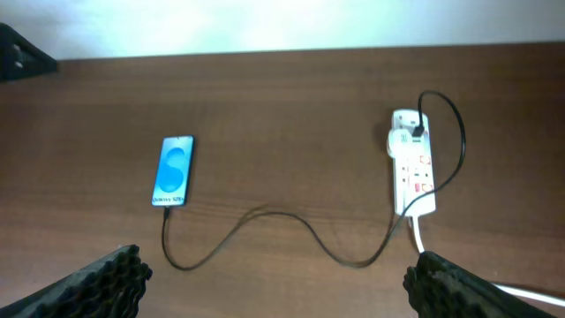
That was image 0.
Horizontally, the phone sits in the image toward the left.
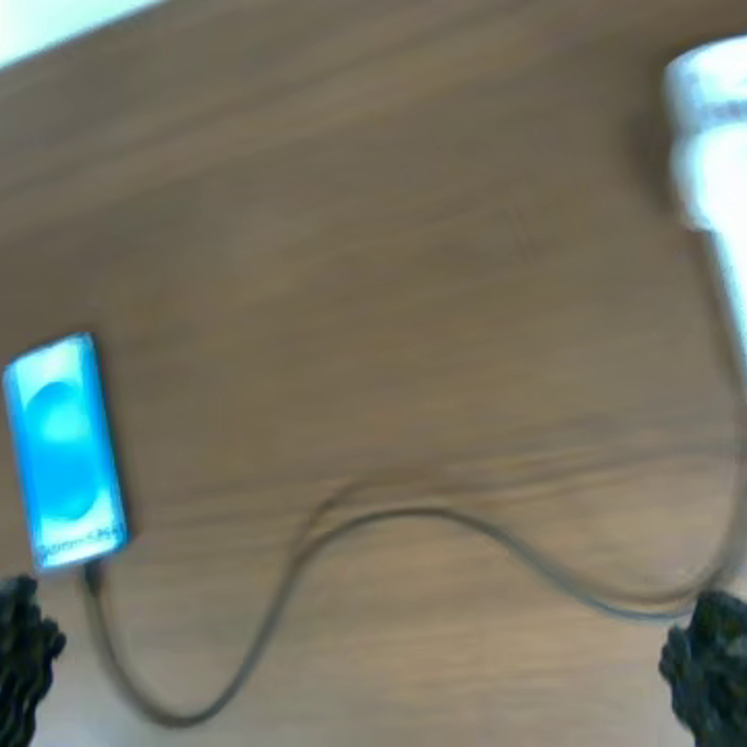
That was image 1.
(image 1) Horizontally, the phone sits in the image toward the left.
